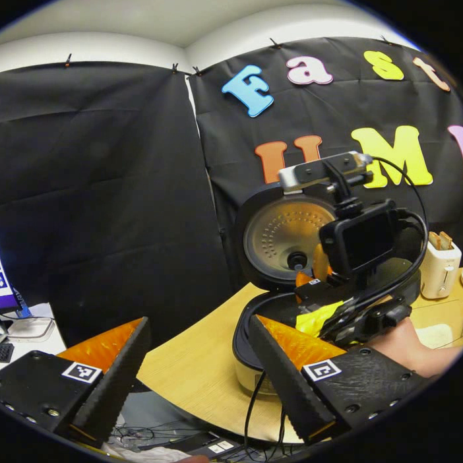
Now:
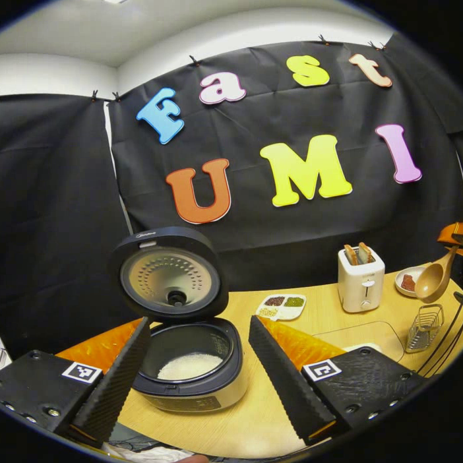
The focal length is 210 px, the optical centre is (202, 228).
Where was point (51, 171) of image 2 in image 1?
[134, 134]
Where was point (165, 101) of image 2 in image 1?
[252, 78]
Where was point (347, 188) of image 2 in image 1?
[429, 179]
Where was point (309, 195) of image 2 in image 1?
[396, 181]
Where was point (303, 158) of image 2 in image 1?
[390, 145]
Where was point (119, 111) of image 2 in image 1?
[200, 84]
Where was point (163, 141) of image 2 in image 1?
[252, 114]
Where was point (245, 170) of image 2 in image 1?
[336, 149]
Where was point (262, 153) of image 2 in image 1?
[353, 135]
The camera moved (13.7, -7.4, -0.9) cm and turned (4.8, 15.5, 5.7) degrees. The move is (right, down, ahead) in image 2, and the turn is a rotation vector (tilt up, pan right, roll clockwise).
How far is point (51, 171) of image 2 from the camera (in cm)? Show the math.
In image 1: (134, 134)
Lens distortion: too large to triangulate
Depth by eye ≈ 74.8 cm
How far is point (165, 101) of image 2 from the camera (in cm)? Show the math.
In image 1: (252, 78)
Lens distortion: too large to triangulate
Depth by eye ≈ 93.2 cm
